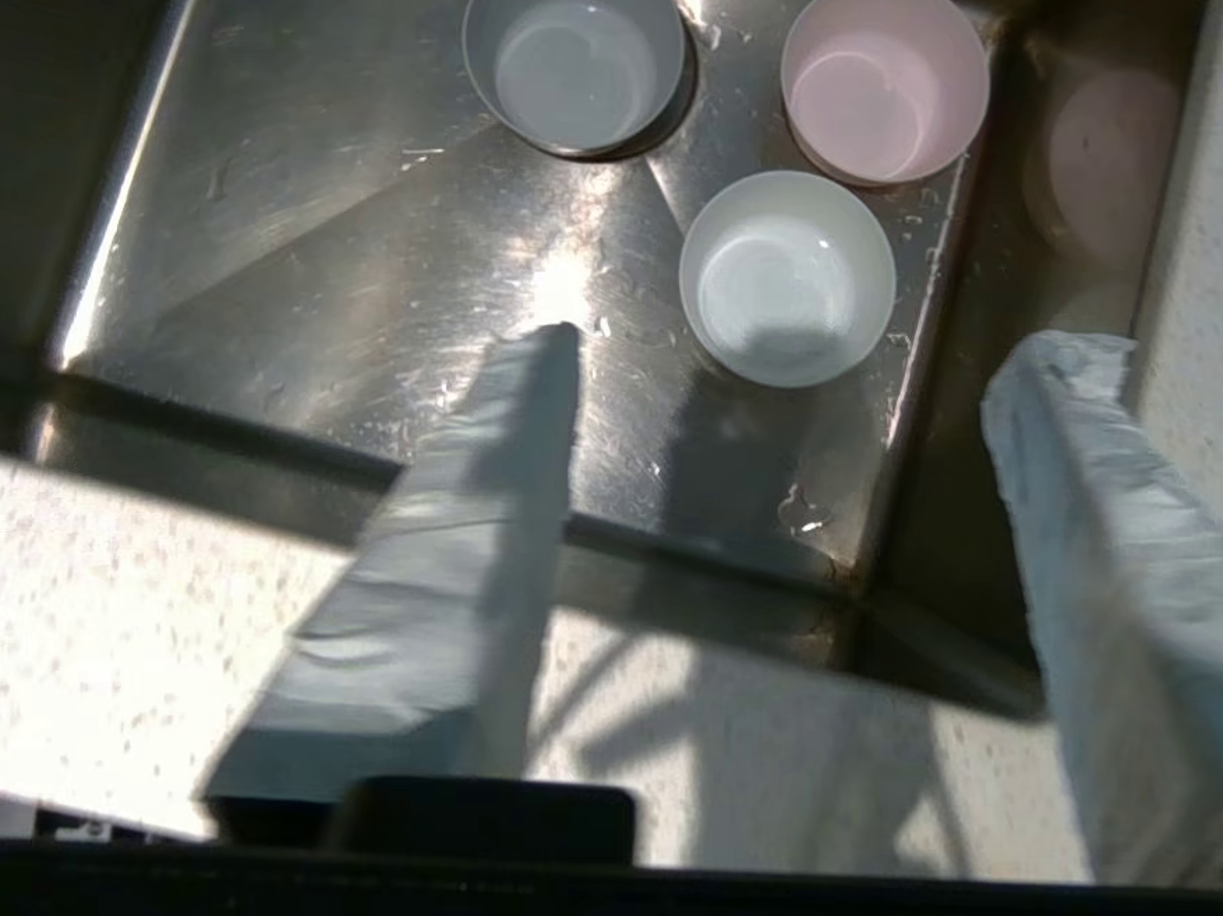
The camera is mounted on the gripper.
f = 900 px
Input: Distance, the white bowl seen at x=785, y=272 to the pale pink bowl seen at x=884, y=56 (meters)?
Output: About 0.16 meters
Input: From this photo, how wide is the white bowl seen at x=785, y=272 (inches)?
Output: About 5 inches
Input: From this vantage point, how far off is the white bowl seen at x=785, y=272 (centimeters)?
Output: About 55 centimeters
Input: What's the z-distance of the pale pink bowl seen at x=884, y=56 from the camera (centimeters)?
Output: About 57 centimeters
